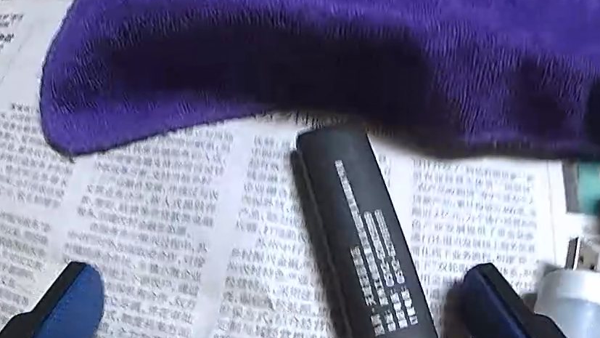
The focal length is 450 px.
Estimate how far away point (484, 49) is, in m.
0.110
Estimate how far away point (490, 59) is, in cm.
11.1
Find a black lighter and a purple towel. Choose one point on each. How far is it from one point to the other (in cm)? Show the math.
Black lighter: pixel (348, 202), depth ≈ 11.5 cm
Purple towel: pixel (300, 15), depth ≈ 11.5 cm
Gap in the image plane ≈ 5.0 cm
Depth gap = 11.5 − 11.5 = 0.0 cm
Total distance = √(gap in the image plane² + depth gap²) = √(5.0² + 0.0²) = 5.0 cm
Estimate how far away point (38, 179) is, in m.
0.128
